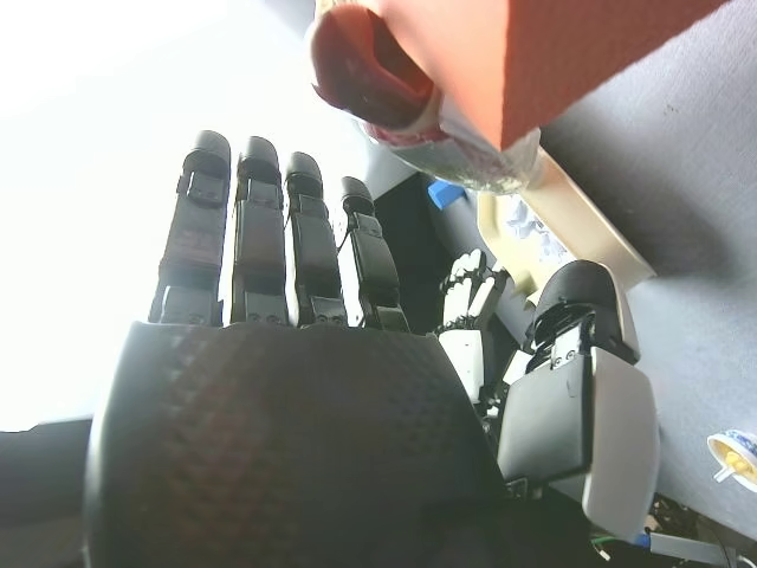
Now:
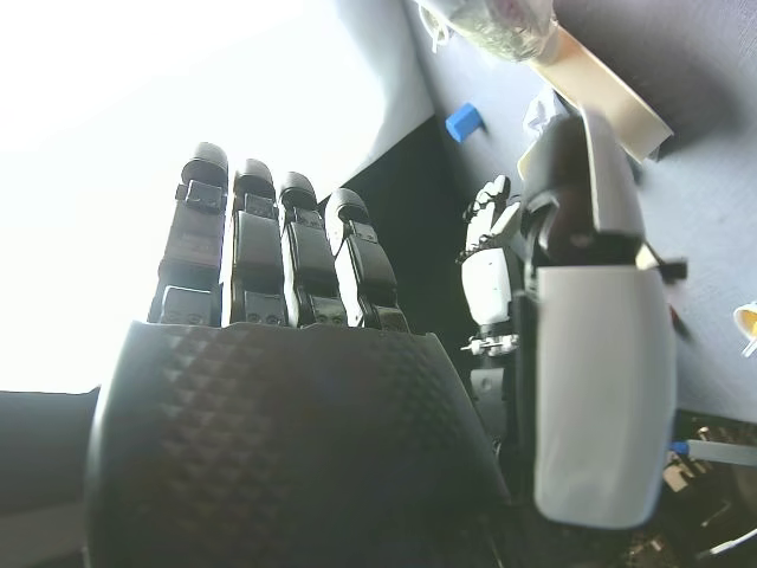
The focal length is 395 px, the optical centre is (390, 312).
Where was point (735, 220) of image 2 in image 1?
[714, 354]
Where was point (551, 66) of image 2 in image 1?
[534, 191]
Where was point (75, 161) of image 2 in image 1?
[33, 198]
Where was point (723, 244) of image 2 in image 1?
[700, 370]
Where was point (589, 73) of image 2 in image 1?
[572, 205]
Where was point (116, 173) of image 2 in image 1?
[78, 212]
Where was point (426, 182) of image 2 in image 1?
[406, 236]
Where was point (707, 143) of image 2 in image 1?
[691, 280]
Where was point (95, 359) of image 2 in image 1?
[40, 398]
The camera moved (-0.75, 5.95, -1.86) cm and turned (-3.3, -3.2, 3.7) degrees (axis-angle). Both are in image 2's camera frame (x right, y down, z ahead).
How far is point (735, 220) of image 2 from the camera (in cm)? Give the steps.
Same point in image 1: (714, 354)
Lens distortion: too large to triangulate
Estimated depth: about 25.1 cm
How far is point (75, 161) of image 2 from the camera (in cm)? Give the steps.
Same point in image 1: (33, 198)
Lens distortion: too large to triangulate
Estimated depth: about 50.2 cm
